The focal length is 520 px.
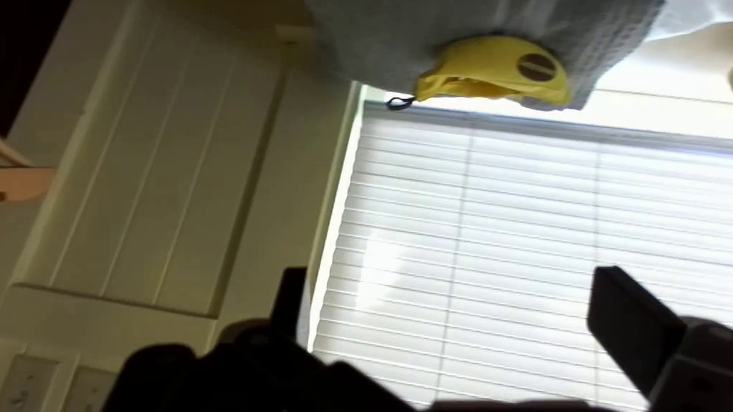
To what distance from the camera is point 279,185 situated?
759mm

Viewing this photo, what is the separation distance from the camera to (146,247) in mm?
738

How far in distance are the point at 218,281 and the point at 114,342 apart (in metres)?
0.154

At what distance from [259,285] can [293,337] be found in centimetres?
60.0

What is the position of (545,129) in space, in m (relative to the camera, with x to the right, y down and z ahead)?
(0.264, -0.112, 0.785)

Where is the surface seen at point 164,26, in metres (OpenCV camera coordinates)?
(-0.343, -0.305, 0.889)

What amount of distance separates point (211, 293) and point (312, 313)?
14.8 cm

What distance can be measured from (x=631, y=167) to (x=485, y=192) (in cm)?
20.8

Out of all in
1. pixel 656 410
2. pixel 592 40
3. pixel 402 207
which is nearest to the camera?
pixel 656 410

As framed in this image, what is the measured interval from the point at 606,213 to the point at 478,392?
303 mm

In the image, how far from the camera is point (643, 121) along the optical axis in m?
0.781

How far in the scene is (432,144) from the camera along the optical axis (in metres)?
0.785

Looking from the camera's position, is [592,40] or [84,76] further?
[84,76]

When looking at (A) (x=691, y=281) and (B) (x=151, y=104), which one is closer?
(A) (x=691, y=281)

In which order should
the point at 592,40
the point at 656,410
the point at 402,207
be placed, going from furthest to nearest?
the point at 402,207, the point at 592,40, the point at 656,410

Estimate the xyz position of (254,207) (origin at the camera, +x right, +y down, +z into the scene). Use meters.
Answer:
(-0.161, 0.002, 0.748)

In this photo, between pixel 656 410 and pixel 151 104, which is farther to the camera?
pixel 151 104

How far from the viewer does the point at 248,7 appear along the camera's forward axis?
2.945 feet

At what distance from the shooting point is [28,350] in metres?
0.682

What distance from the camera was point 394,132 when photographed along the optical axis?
0.797m

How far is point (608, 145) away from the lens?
77.0 cm

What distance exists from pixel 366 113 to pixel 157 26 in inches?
15.59

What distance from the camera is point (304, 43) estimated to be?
2.812 ft
